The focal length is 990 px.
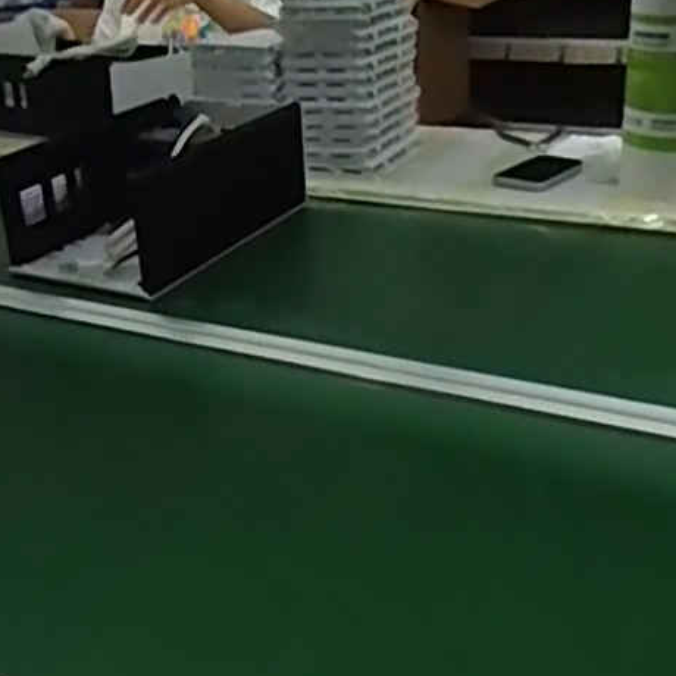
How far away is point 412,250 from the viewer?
1356 millimetres

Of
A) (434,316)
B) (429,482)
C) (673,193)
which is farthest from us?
(434,316)

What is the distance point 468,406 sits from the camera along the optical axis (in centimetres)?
86.1

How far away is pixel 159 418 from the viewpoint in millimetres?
1027

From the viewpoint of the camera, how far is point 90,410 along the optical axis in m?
1.023

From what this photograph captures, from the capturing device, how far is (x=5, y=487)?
1006mm

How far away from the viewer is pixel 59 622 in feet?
3.377

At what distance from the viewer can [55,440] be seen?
39.99 inches

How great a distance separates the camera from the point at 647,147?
1.204m

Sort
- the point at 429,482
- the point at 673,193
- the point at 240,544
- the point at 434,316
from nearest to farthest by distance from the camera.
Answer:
the point at 429,482, the point at 240,544, the point at 673,193, the point at 434,316

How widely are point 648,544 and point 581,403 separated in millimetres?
120

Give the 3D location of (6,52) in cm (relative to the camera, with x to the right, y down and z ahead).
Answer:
(-58.5, -50.4, 169.8)

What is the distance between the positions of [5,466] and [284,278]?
0.428m

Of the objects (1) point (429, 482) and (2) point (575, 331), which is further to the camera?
(2) point (575, 331)

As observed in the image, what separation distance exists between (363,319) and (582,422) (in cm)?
57.9

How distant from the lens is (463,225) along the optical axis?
134.5 centimetres

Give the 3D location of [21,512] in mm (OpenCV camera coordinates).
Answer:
(-328, 181, 1015)

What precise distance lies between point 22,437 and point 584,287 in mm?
788

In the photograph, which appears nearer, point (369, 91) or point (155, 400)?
point (155, 400)

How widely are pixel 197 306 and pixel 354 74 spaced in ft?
1.445

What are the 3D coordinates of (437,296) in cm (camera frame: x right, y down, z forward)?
(13.9, -5.9, 139.9)

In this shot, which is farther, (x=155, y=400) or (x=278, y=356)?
(x=155, y=400)

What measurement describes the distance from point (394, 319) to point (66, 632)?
61.0 cm
